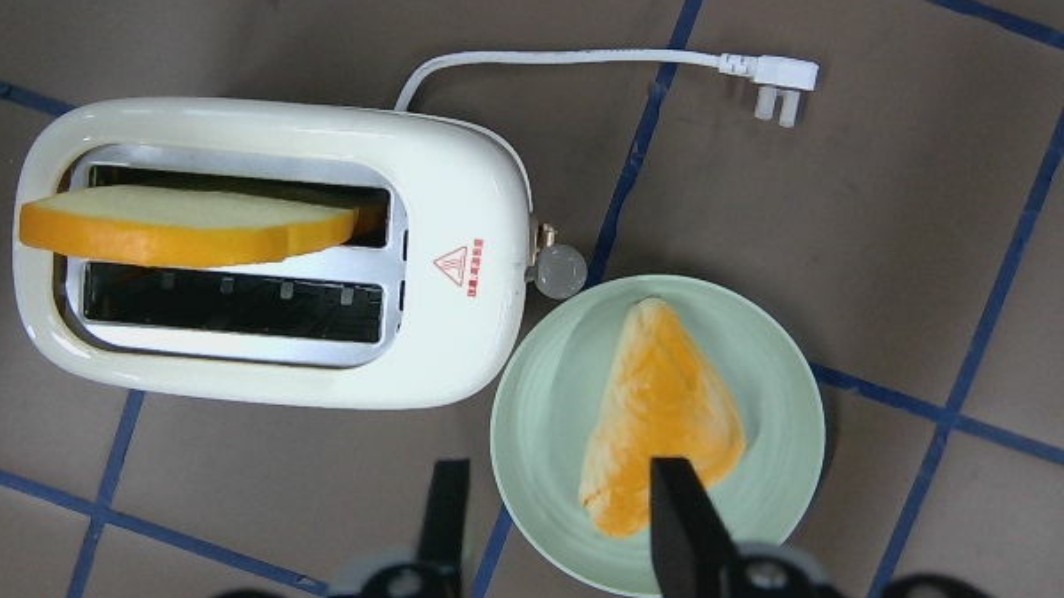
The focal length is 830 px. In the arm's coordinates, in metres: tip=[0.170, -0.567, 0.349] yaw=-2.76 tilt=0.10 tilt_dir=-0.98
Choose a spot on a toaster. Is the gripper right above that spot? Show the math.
Toaster: at (398, 316)
Where the gripper would land: (533, 296)
Error right in the image ≈ -0.060 m
Error up in the image ≈ 0.010 m, ignoring height (the point only appears below the landing spot because of the viewpoint)
Image right, in the arm's axes = (cos(yaw), sin(yaw)) = (cos(-2.76), sin(-2.76)) = (-0.928, -0.372)
Image up, in the arm's axes = (-sin(yaw), cos(yaw)) = (0.372, -0.928)
Move = error right × image right + error up × image up = -0.060 × (-0.928, -0.372) + 0.010 × (0.372, -0.928) = (0.059, 0.013) m
Goal = tip + move = (0.170, -0.567) + (0.059, 0.013) = (0.229, -0.554) m
Distance to move = √(0.059² + 0.013²) = 0.060 m
Lined up (within 0.02 m)? 0.060 ≥ 0.02, so no
